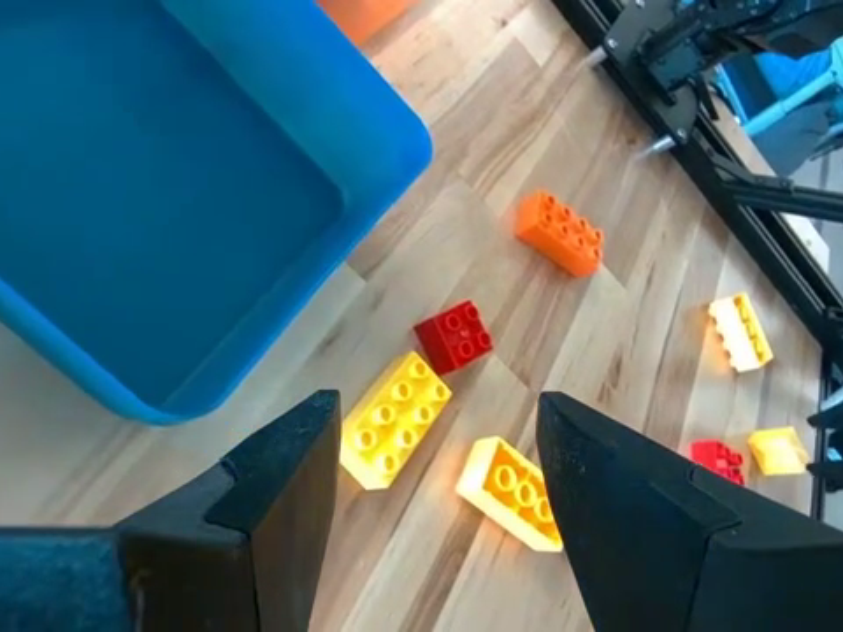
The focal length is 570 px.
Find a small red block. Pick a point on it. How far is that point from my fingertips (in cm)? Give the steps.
Where the fingertips would meet: pixel (450, 421), depth ≈ 11.0 cm
Small red block: pixel (453, 336), depth ≈ 31.3 cm
Ahead = object depth - fingertip depth = 31.3 - 11.0 = 20.3 cm
Right of the fingertips ≈ 2.1 cm
Down from the fingertips ≈ -1.1 cm
Straight-line distance = sqrt(ahead^2 + right^2 + down^2) = sqrt(20.3^2 + 2.1^2 + (-1.1)^2) = 20.4 cm
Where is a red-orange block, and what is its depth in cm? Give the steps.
Position in the image: (559, 234)
Edges: (520, 206), (600, 261)
Size in pixels = sqrt((600 - 520)^2 + (261 - 206)^2) = 97 px
Physical size ≈ 6.8 cm
Distance from the camera = focal length * physical size / size in pixels = 570 * 6.8 / 97 = 40.0 cm
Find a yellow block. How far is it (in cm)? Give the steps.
Position in the image: (396, 413)
Edges: (352, 475), (428, 365)
Size in pixels = sqrt((428 - 352)^2 + (475 - 365)^2) = 134 px
Physical size ≈ 6.6 cm
Distance from the camera = focal length * physical size / size in pixels = 570 * 6.6 / 134 = 28.1 cm
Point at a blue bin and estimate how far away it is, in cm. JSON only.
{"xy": [137, 158], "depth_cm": 26.1}
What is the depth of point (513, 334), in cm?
36.3
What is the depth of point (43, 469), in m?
0.208
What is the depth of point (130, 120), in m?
0.265
